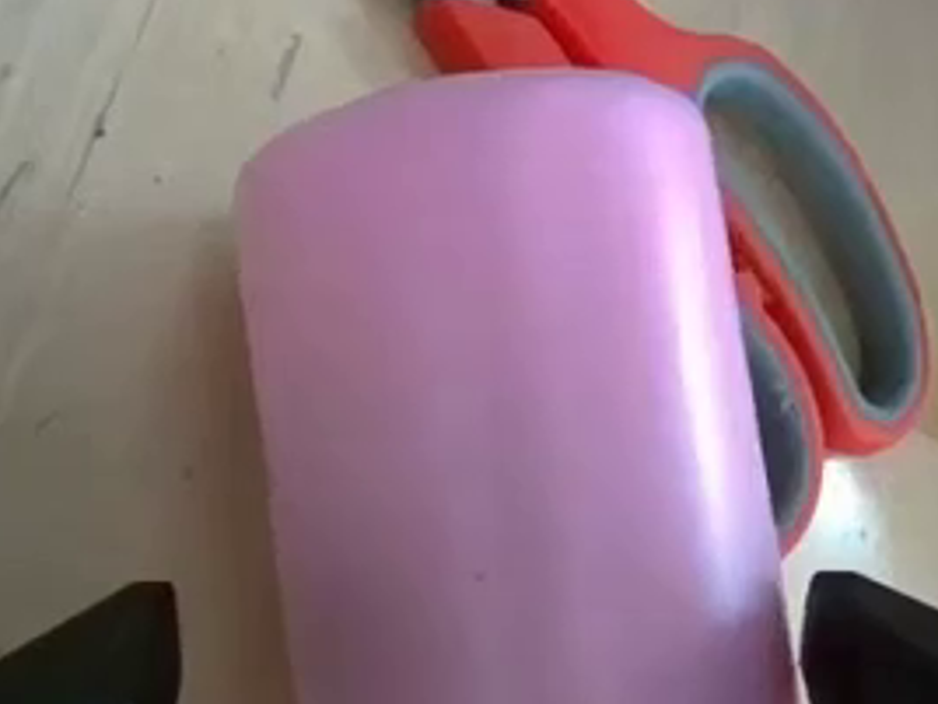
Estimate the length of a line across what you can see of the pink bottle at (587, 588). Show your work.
Real size ≈ 4.4 cm
Edges: (288, 633), (777, 561)
Size in pixels = √((777 - 288)² + (633 - 561)²) = 494 px
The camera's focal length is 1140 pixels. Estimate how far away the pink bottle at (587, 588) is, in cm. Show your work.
Distance from the camera = focal length × real size / size in pixels = 1140 × 4.4 / 494 = 10.2 cm
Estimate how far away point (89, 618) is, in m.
0.093
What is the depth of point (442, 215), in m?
0.093
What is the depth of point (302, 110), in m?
0.137
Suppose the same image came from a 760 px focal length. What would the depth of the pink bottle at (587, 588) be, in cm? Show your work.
Distance from the camera = focal length × real size / size in pixels = 760 × 4.4 / 494 = 6.8 cm
